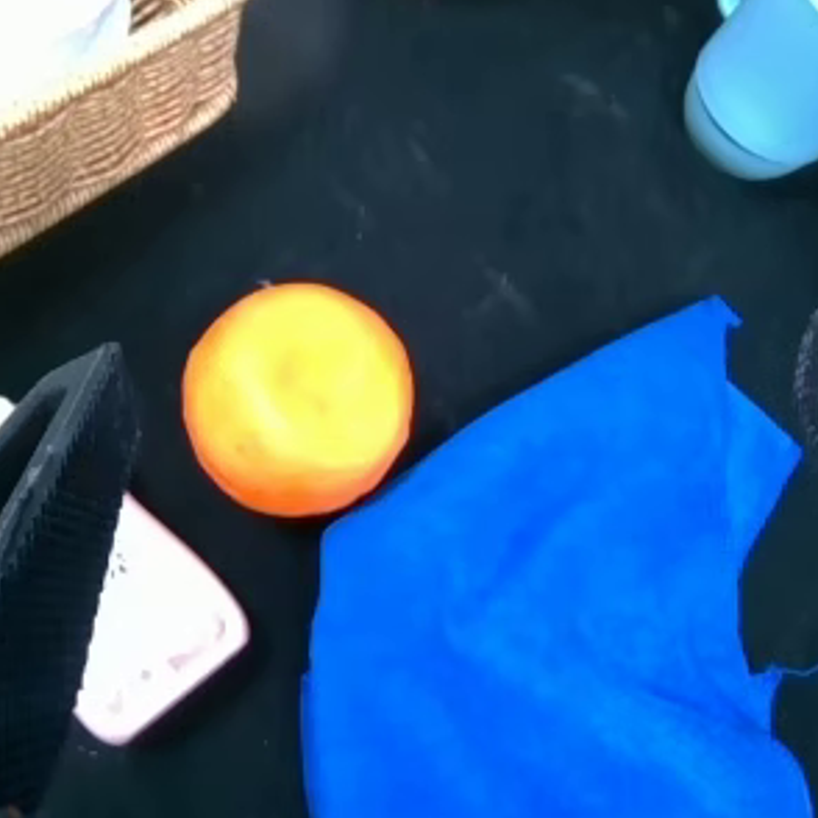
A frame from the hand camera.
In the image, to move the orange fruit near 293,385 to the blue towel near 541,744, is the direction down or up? down
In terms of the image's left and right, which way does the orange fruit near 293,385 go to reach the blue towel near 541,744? right
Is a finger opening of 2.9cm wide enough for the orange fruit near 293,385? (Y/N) N
